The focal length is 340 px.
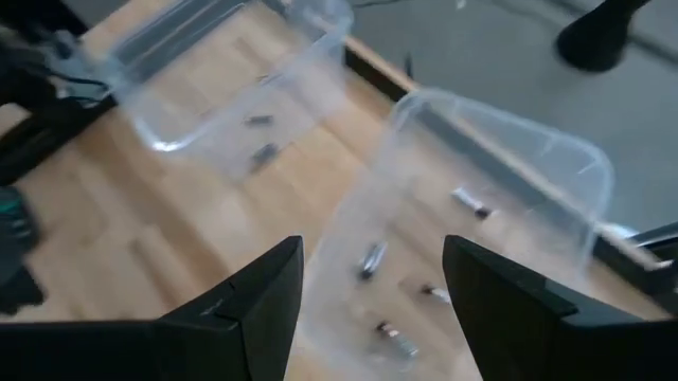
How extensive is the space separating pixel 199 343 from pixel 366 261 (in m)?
0.386

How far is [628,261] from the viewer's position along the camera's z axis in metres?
0.380

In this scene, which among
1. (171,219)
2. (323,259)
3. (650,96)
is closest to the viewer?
(323,259)

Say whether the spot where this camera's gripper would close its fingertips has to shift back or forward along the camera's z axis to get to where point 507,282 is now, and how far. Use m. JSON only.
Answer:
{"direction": "back", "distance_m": 0.037}

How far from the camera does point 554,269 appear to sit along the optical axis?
395 mm

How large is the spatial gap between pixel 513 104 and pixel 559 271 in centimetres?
124.5

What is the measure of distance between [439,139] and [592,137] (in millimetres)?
1248

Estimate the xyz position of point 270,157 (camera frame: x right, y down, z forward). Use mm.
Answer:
(-105, -50, 490)

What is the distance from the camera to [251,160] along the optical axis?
0.493 metres

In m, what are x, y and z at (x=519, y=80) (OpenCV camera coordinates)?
(0.761, -0.486, 1.485)

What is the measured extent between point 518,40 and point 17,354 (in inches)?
73.80

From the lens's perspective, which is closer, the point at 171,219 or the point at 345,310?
the point at 345,310

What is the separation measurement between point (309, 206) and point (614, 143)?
4.707ft

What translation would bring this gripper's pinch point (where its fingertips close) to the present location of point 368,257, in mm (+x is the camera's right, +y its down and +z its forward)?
(18, 62, 315)

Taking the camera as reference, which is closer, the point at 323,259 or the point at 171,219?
the point at 323,259

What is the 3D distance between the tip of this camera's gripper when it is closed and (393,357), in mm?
324

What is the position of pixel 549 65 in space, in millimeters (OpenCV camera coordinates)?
(899, -561, 1497)

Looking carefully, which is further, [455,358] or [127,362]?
[455,358]

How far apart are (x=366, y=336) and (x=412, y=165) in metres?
0.222

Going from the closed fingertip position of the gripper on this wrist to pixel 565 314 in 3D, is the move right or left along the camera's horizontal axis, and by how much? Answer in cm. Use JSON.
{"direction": "right", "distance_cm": 2.7}

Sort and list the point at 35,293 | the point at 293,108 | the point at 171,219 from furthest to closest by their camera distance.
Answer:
1. the point at 293,108
2. the point at 171,219
3. the point at 35,293

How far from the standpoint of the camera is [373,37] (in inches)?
65.47

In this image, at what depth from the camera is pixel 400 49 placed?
1.617 meters

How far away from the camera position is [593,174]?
0.289m

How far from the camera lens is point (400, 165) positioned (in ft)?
1.519

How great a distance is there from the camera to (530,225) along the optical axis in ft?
1.362

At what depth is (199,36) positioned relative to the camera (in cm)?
55.3
